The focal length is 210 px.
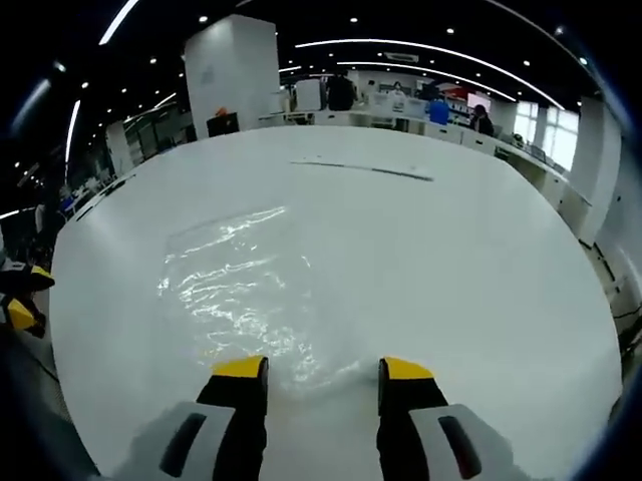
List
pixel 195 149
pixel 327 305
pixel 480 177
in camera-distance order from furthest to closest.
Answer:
pixel 195 149
pixel 480 177
pixel 327 305

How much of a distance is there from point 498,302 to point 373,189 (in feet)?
0.774

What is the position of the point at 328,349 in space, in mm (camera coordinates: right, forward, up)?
(4, 131, -62)

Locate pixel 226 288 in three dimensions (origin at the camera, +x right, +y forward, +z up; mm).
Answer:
(-84, 173, -29)

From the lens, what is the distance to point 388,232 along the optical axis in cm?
22.4

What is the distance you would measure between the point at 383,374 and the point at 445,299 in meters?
0.103

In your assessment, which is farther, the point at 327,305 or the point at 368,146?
the point at 368,146

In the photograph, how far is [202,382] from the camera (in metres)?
0.108

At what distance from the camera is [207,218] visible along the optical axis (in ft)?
0.882

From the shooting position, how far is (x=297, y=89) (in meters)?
1.645

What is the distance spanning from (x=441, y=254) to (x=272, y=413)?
0.674 feet

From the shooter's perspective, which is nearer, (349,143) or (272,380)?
(272,380)

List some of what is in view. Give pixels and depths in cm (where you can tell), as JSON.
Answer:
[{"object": "thin dark strip", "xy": [405, 174], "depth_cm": 36.8}, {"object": "white table", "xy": [483, 260], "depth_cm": 18.5}, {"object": "clear plastic zip bag", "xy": [241, 286]}, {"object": "white pillar", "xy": [231, 70]}]

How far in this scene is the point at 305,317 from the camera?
0.151m

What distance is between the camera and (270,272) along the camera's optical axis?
0.187 m

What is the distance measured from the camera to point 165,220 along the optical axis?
28.1cm

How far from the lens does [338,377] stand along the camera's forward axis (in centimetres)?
11.5

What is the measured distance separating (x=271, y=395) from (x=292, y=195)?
0.859 feet
